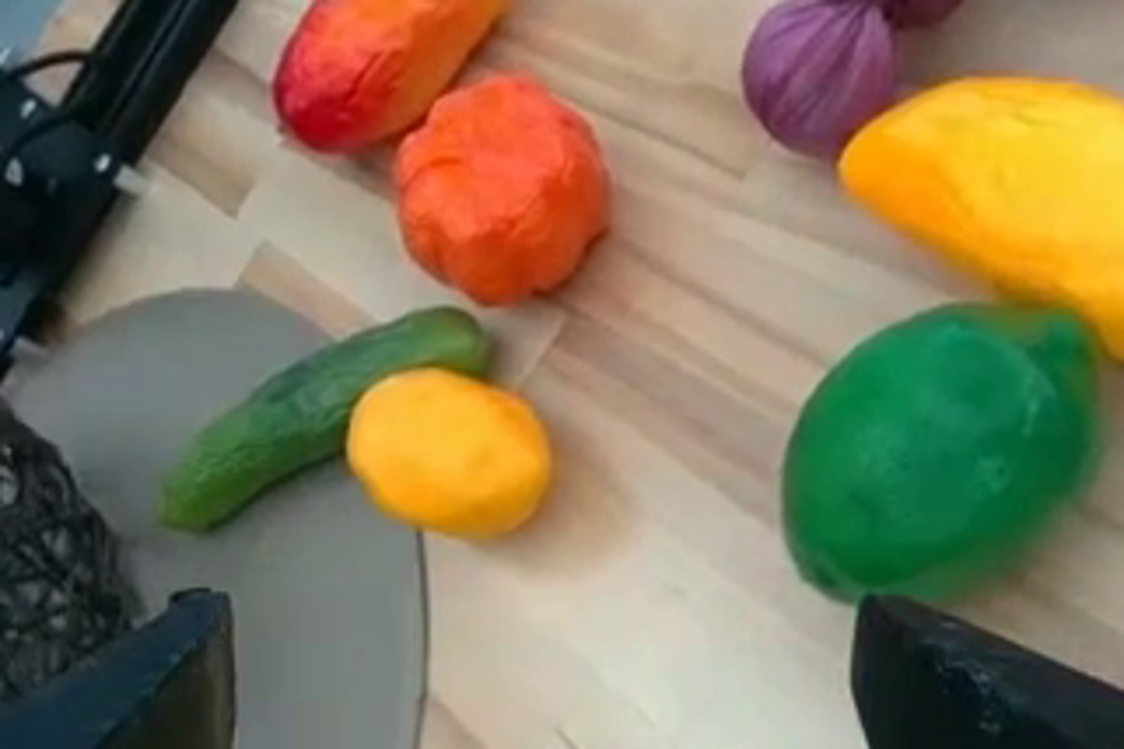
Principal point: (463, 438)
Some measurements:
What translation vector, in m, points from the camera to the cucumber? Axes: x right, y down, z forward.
(-0.054, -0.012, 0.430)
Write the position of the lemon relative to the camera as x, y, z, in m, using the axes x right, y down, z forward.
(-0.001, 0.003, 0.362)
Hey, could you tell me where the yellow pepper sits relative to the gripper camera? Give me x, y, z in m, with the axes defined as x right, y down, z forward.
(0.154, -0.053, 0.269)
